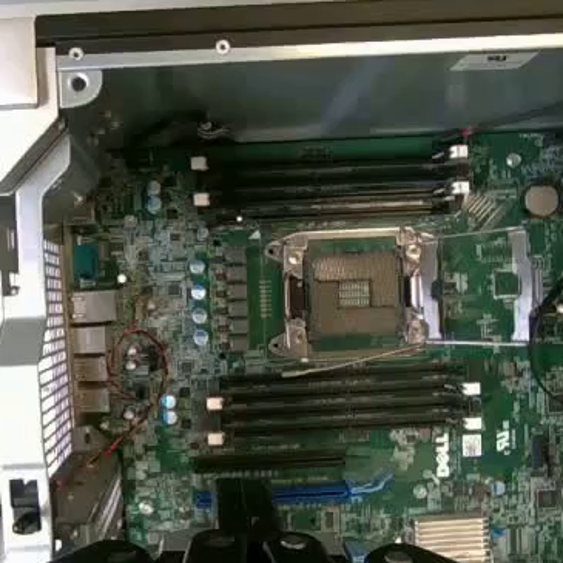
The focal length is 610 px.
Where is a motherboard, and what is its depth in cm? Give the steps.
Pixel: (298, 315)
Opposite edges: (324, 143), (333, 541)
Size in the image = √((333 - 324)² + (541 - 143)²) = 398 px
Actual size ≈ 23.9 cm
Depth = focal length · actual size / size in the image = 610 · 23.9 / 398 = 36.6 cm
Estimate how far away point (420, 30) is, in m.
0.220
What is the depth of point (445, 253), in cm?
36.0
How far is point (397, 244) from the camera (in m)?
0.359
